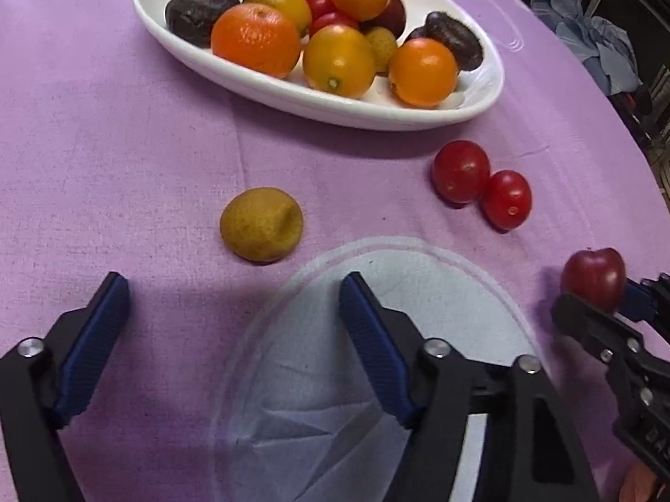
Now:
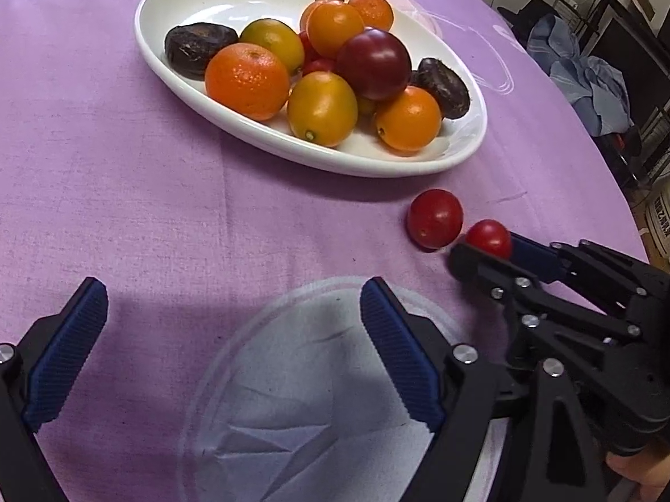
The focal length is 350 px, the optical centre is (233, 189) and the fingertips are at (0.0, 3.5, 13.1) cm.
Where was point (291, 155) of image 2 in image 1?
[308, 112]
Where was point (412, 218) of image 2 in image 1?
[438, 172]
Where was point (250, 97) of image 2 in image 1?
[261, 56]
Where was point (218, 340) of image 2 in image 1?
[245, 315]
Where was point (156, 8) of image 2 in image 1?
out of view
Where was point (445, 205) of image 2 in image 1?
[471, 155]
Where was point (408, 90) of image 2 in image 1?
[419, 43]
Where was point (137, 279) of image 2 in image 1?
[151, 255]
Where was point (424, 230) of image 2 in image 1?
[451, 183]
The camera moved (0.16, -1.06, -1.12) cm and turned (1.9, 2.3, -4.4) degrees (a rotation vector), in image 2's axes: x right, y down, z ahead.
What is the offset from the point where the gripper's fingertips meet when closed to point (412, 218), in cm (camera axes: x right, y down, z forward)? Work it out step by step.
Same point in image 1: (438, 172)
Lens distortion: too large to triangulate
Estimated depth: about 15.9 cm
Right of the camera: about 9.0 cm
Down from the camera: about 1.5 cm
From the fingertips = (right, down, depth) - fingertips = (9.0, 1.5, 15.9) - (0.0, 3.5, 13.1) = (9.0, -2.0, 2.8) cm
Is that point where the fingertips would close? no
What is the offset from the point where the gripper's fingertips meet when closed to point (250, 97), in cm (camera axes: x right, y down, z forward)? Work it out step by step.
Same point in image 1: (261, 56)
Lens distortion: too large to triangulate
Estimated depth: about 16.2 cm
Right of the camera = (x - centre x) * depth / focal length = (250 - 233) * 16.2 / 350 = 0.8 cm
Down from the camera = (y - centre y) * depth / focal length = (97 - 189) * 16.2 / 350 = -4.3 cm
From the fingertips = (right, down, depth) - fingertips = (0.8, -4.3, 16.2) - (0.0, 3.5, 13.1) = (0.8, -7.8, 3.1) cm
Is that point where the fingertips would close? no
